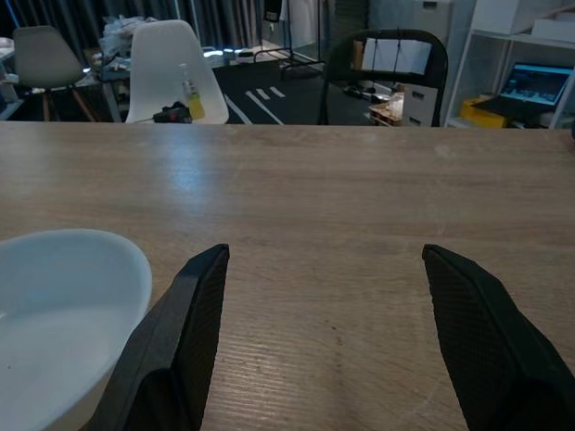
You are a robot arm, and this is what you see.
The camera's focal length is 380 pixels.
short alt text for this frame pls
Gripper over a wooden table
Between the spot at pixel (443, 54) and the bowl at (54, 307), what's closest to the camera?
The bowl at (54, 307), by the look of it.
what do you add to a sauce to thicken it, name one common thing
Cornstarch
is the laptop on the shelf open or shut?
Open, screen on
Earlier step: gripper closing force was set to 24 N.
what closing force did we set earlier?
24 N
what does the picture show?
Two black gripper fingers over a wooden table with a white dish at the left, and chairs, shelves and a lit laptop in the room behind.
